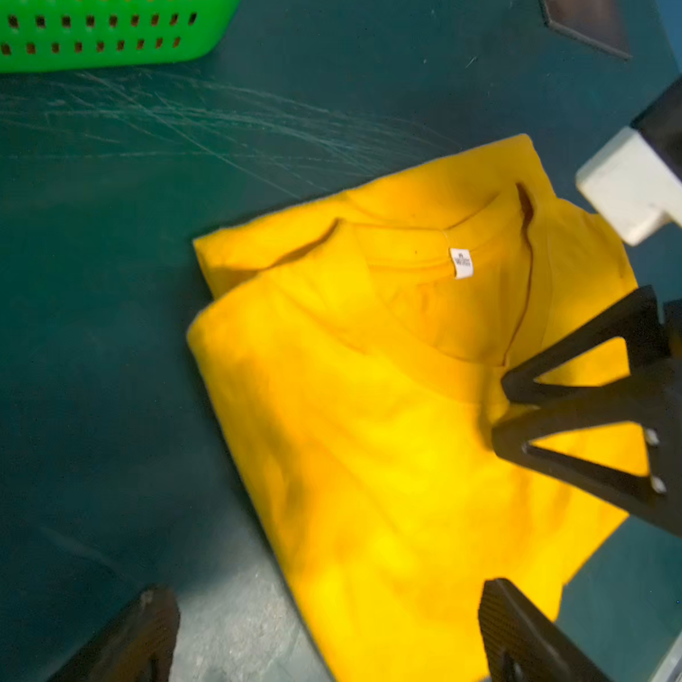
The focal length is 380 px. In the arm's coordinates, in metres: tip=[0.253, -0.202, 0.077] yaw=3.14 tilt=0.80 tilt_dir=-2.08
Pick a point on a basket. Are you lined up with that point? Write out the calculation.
Basket: pixel (150, 32)
Where the gripper would land if lowered straight down: (268, 527)
Offset right in the picture ≈ -0.055 m
Offset up in the picture ≈ 0.170 m
Picture right, in the arm's axes = (cos(yaw), sin(yaw)) = (cos(3.14), sin(3.14)) = (-1.000, 0.002)
Picture up, in the arm's axes = (-sin(yaw), cos(yaw)) = (-0.002, -1.000)
Move = offset right × picture right + offset up × picture up = -0.055 × (-1.000, 0.002) + 0.170 × (-0.002, -1.000) = (0.055, -0.170) m
Target = tip + move = (0.253, -0.202) + (0.055, -0.170) = (0.308, -0.372) m
Length of the move = √(0.055² + (-0.170)²) = 0.179 m
Lined up (within 0.02 m)? 0.179 ≥ 0.02, so no
